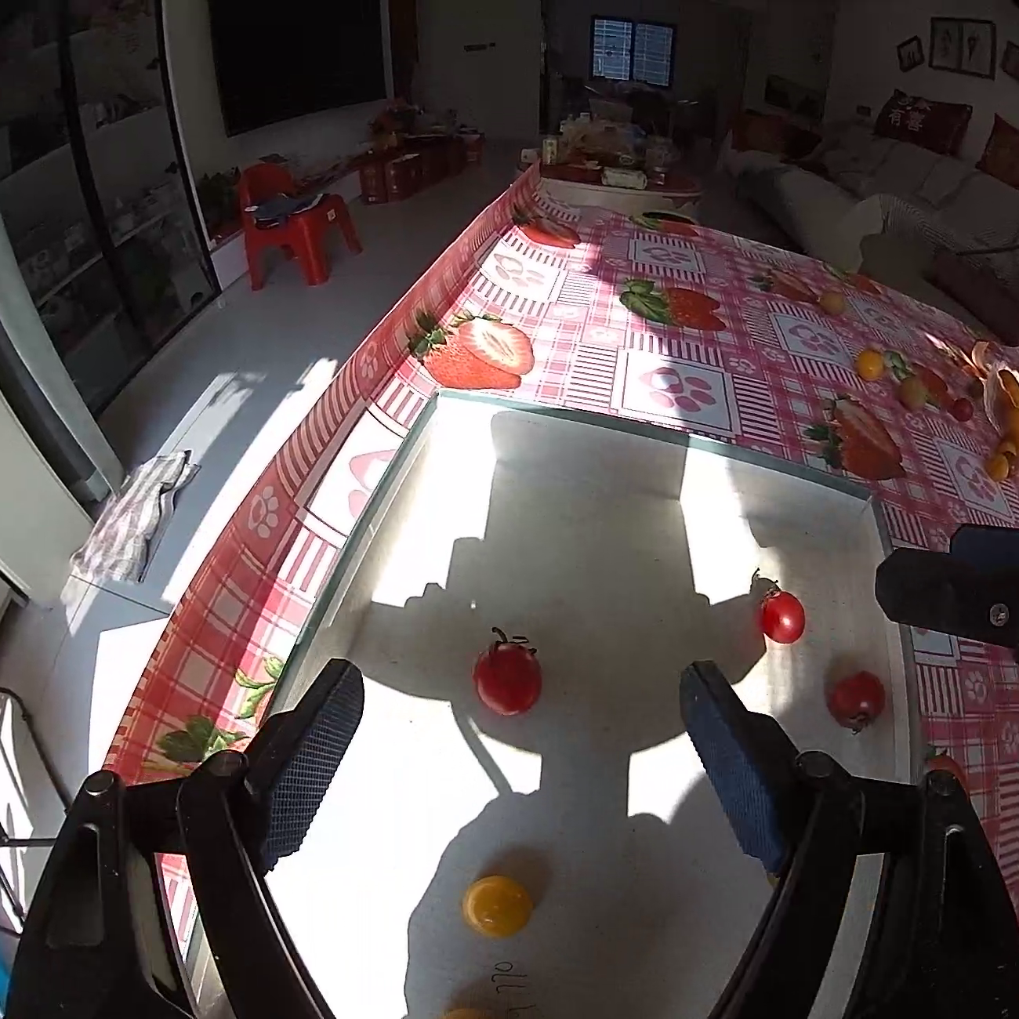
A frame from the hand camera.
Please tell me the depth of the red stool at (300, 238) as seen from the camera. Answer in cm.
That's 144.4 centimeters.
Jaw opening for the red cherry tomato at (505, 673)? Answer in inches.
Maybe 0.9 inches.
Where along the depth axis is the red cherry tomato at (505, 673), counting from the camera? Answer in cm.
Depth: 14.4 centimeters.
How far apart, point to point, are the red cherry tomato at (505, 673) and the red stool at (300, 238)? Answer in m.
Estimated: 1.936 meters.
